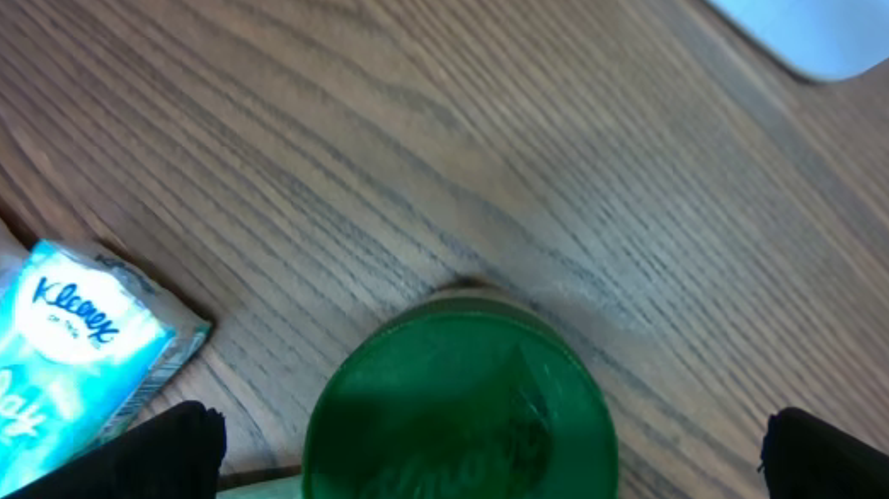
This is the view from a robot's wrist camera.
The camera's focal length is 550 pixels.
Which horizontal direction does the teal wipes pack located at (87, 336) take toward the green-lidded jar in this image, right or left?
right

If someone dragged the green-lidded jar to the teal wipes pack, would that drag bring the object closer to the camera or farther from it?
farther

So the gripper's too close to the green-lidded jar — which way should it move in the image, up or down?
up

